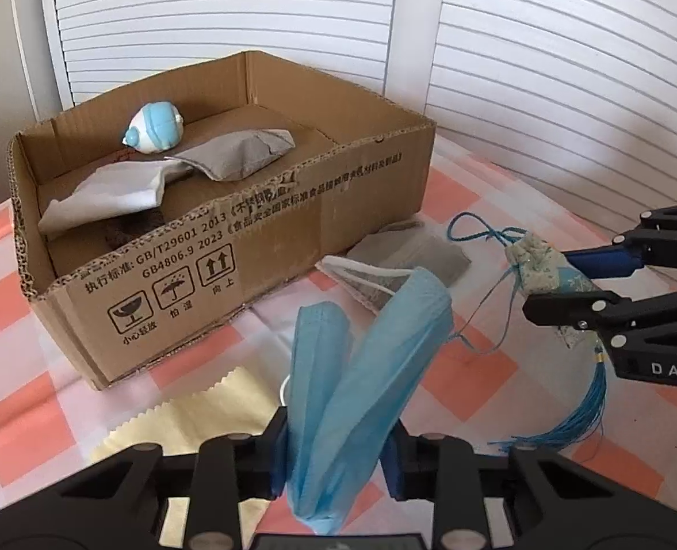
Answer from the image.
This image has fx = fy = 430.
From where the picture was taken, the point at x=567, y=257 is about 0.215 meters away.
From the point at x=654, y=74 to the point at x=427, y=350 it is 0.410 meters.
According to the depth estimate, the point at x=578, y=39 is 0.328 meters from the camera.
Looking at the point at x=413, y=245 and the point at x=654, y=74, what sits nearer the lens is the point at x=413, y=245.
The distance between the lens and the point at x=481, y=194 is 0.335 meters.
